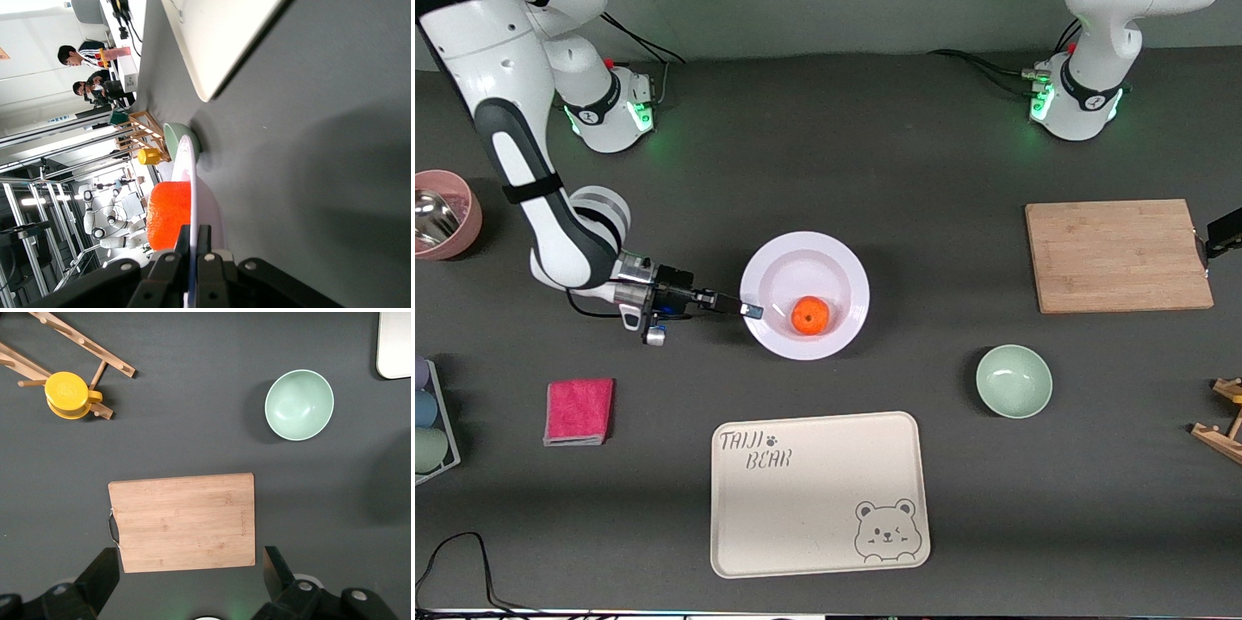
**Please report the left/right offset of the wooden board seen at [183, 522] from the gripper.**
Left 4.7 centimetres.

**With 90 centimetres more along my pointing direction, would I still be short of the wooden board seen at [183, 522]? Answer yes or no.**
No.

